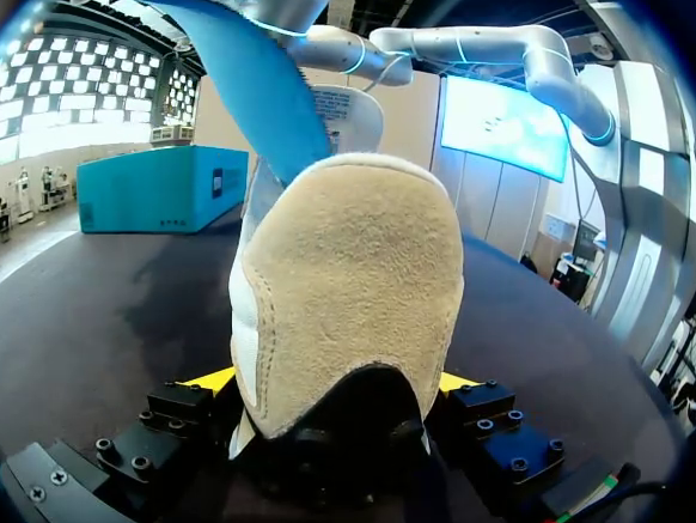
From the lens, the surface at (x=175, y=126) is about 9.9 ft away.
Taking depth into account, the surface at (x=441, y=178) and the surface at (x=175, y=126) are 13.3 ft apart.
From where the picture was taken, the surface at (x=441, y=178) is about 6.8 ft away.
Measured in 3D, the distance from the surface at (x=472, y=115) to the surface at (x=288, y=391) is 7.1 ft.
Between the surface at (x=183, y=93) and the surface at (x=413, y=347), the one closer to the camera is the surface at (x=413, y=347).
